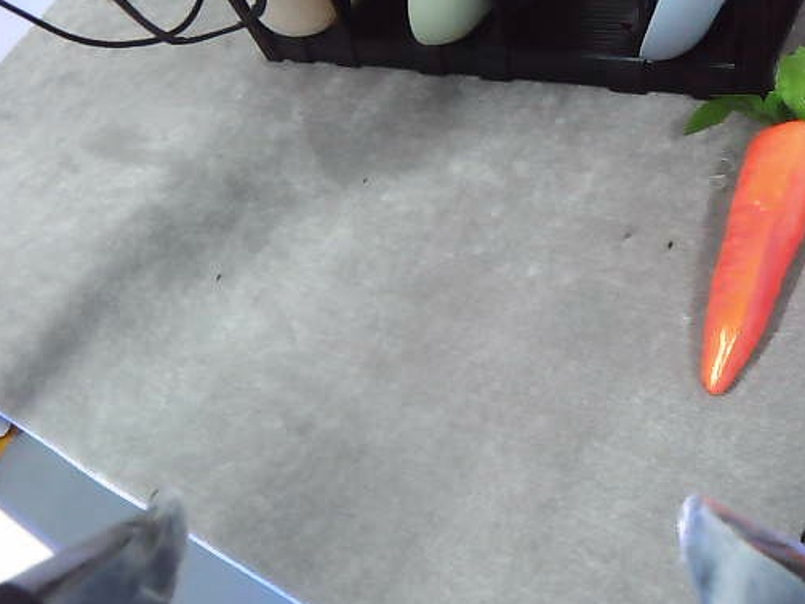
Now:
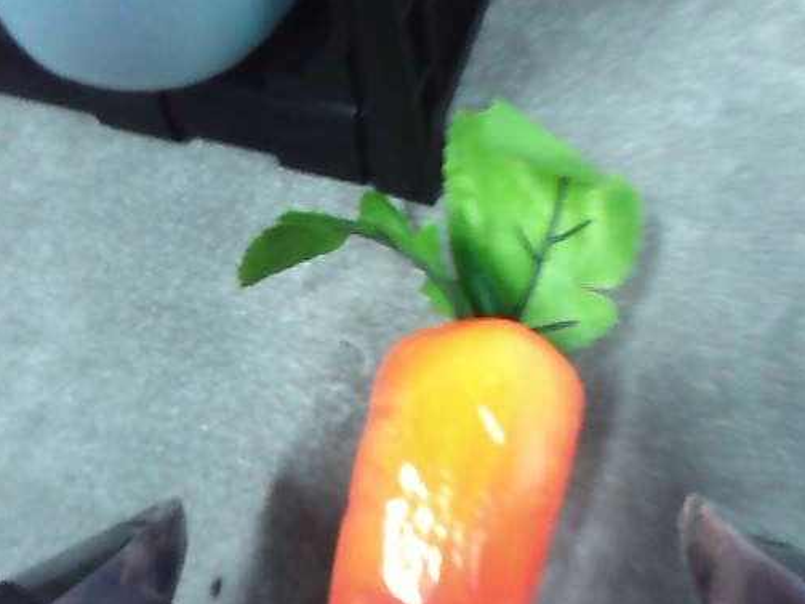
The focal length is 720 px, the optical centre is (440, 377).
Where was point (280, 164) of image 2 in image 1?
[692, 97]
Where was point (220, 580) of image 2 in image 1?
[671, 242]
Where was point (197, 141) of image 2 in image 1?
[652, 93]
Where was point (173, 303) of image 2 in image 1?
[645, 152]
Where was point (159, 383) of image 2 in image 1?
[641, 181]
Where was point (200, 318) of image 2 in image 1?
[657, 157]
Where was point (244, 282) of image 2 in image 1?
[687, 129]
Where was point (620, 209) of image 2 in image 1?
out of view
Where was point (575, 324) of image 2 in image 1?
out of view
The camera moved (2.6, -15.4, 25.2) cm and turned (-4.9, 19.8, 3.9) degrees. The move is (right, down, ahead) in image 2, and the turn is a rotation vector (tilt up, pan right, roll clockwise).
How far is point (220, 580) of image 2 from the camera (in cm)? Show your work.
Match in image 1: (671, 242)
Lens distortion: small
Corrected for the turn = (671, 242) rotated by (4.9, -19.8, -3.9) degrees = (405, 178)
Shift in y = 178 - 580 = -402 px
Pixels from centre = 178 - 377 = -199 px
Depth = (focal length · move down - pixels from centre · move ahead) / shift = (720 · (-15.4) - (-199) · 25.2) / (-402) = (-11088 - (-5014.8)) / (-402) = -6073.2 / (-402) = 15.1 cm
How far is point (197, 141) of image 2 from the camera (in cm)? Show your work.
Match in image 1: (652, 93)
Lens distortion: small
Corrected for the turn = (652, 93) rotated by (4.9, -19.8, -3.9) degrees = (379, 25)
Shift in x = 379 - 197 = 182 px
Pixels from centre = 379 - 440 = -61 px
Depth = (focal length · move right - pixels from centre · move ahead) / shift = (720 · 2.6 - (-61) · 25.2) / 182 = (1872 - (-1537.2)) / 182 = 3409.2 / 182 = 18.7 cm
